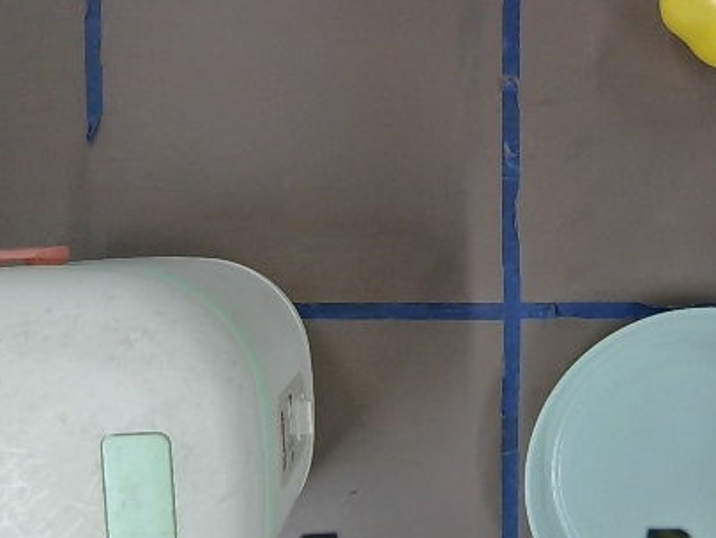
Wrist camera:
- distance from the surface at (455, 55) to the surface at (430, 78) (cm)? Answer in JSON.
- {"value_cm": 1.9}
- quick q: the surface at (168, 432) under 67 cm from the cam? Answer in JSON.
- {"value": true}
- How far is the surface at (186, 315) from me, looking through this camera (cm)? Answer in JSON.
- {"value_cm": 32.5}
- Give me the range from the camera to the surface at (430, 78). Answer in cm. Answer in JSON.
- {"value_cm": 47.6}
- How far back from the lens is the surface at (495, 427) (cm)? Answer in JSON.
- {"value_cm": 48.5}
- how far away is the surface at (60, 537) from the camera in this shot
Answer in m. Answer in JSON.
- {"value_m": 0.321}
